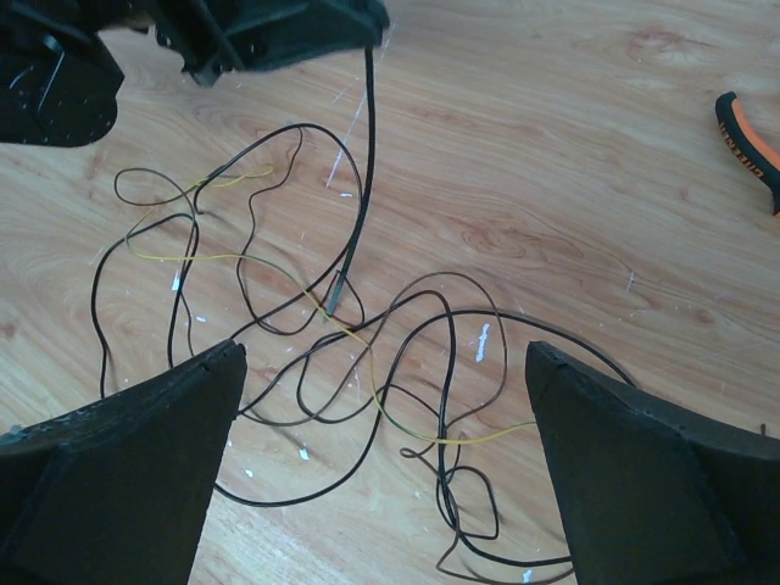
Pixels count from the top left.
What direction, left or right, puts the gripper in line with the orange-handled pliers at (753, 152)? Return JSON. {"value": "right"}
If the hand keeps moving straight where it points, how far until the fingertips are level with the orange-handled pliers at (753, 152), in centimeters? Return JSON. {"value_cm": 17.3}
